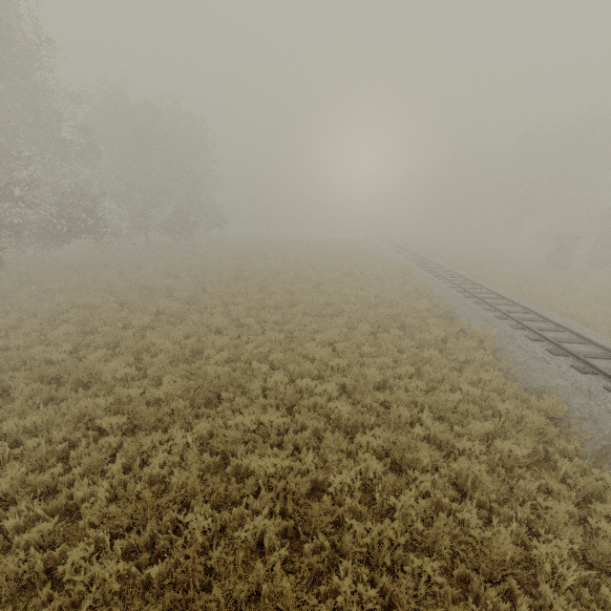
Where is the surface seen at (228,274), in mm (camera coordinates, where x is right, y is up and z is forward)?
(-5629, 2272, 22375)

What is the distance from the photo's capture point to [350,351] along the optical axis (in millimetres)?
9984

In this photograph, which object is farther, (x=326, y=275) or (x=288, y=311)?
(x=326, y=275)

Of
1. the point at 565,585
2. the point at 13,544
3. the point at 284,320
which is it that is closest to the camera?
the point at 565,585

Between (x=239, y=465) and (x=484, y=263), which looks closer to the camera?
(x=239, y=465)

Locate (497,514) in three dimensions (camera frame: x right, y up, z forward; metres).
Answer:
(3.31, -3.59, 5.26)

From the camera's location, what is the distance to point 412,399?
26.8 ft

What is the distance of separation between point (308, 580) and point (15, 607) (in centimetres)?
379

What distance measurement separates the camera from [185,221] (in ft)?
110

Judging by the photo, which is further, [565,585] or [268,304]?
[268,304]

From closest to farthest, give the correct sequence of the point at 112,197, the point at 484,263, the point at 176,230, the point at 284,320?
the point at 284,320 < the point at 112,197 < the point at 484,263 < the point at 176,230

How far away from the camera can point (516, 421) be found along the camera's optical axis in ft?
24.7

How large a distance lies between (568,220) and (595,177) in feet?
27.0

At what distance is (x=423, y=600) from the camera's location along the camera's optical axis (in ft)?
13.6

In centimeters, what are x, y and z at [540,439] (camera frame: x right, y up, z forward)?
(543, -309, 705)

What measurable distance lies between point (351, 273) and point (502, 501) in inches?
765

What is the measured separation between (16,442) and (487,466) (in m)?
9.82

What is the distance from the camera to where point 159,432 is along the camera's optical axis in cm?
638

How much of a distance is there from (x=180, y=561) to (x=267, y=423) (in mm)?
3244

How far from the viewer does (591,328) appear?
14367mm

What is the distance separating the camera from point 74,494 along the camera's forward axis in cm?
505

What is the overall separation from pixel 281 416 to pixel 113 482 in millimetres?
3515
